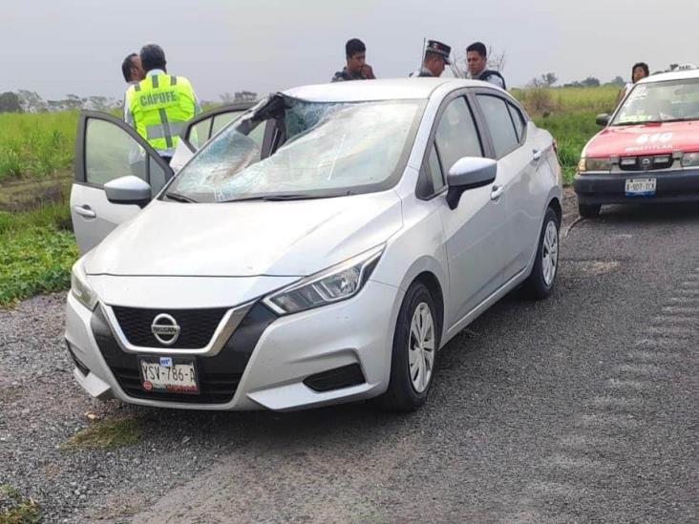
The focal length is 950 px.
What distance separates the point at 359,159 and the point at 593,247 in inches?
176

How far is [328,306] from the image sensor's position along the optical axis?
13.8 feet

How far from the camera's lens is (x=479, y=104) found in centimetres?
628

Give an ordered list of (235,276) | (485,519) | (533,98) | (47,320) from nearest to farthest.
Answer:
(485,519)
(235,276)
(47,320)
(533,98)

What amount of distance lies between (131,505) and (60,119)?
66.2ft

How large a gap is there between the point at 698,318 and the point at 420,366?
2467 millimetres

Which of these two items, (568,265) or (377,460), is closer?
(377,460)

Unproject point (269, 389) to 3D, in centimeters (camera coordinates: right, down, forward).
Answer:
(-36, 57, 423)

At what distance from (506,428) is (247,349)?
1.31 m

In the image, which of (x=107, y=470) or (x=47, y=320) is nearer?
(x=107, y=470)

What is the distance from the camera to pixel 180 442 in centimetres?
455

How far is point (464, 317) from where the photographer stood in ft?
17.8

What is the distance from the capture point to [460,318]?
5363mm

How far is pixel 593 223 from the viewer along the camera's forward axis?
10.5m

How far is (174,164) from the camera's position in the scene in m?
6.68

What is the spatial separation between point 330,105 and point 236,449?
231 centimetres

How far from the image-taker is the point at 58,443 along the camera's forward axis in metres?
4.62

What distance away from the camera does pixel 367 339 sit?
4297mm

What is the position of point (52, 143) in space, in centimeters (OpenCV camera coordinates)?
(-572, -228, 1823)

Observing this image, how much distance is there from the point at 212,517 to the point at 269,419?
43.0 inches

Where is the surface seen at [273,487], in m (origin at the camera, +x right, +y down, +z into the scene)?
(-0.32, 0.94, 3.97)

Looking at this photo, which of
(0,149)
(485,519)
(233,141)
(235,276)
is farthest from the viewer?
(0,149)

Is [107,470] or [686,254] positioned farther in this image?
[686,254]
